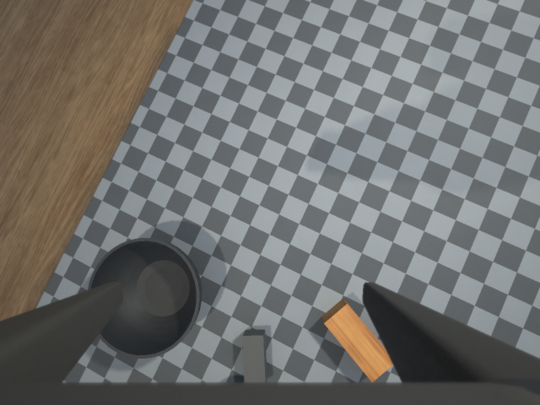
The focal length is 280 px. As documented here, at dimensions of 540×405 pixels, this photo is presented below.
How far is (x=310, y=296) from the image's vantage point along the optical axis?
30.6cm

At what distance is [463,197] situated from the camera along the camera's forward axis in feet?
0.994

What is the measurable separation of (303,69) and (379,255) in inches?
8.98

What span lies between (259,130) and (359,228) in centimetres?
15.8

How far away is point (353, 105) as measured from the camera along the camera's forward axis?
0.323 m

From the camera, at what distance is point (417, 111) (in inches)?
12.45

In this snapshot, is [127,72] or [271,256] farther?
[127,72]

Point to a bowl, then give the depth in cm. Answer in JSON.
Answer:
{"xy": [149, 296], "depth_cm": 31.6}

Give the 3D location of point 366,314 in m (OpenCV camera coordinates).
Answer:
(0.102, 0.118, 0.299)

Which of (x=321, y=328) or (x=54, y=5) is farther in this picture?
(x=54, y=5)

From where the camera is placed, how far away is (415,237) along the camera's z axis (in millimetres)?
303

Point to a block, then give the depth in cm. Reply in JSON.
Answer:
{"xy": [255, 356], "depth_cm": 28.7}

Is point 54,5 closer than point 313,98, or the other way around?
point 313,98

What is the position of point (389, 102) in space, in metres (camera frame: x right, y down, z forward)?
(0.135, -0.113, 0.320)

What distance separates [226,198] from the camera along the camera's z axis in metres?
0.324

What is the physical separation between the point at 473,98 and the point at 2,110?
1.491 meters

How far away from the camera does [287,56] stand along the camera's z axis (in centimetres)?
33.6

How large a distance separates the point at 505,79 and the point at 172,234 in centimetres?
41.0

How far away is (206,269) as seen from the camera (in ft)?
1.043
